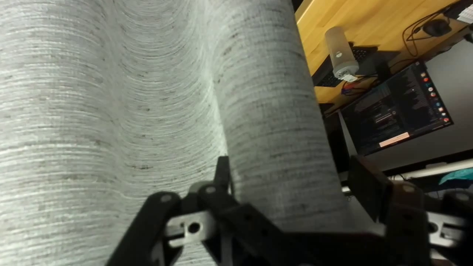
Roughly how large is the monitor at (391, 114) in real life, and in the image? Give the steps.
True size: about 51.4 cm
Endpoints: (350, 135), (437, 91)
Size in the image = sqrt((437 - 350)^2 + (135 - 91)^2) = 97 px
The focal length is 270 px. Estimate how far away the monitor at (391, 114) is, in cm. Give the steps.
Depth = focal length * true size / size in the image = 270 * 51.4 / 97 = 143.1 cm
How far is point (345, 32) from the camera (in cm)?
119.5
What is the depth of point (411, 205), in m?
0.10
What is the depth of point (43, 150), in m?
0.15
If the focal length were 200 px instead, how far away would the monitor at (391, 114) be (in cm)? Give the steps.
Depth = focal length * true size / size in the image = 200 * 51.4 / 97 = 106.0 cm
